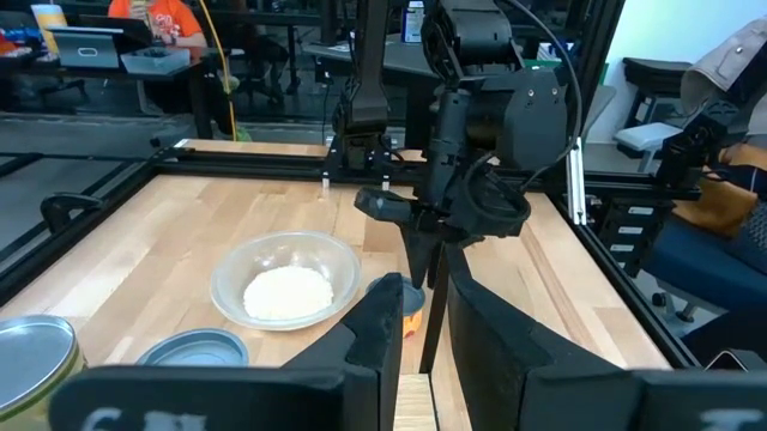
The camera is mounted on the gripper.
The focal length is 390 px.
**from the fingertips, is the can @ (x=41, y=353) under 40 cm away
Reply YES or NO.**
YES

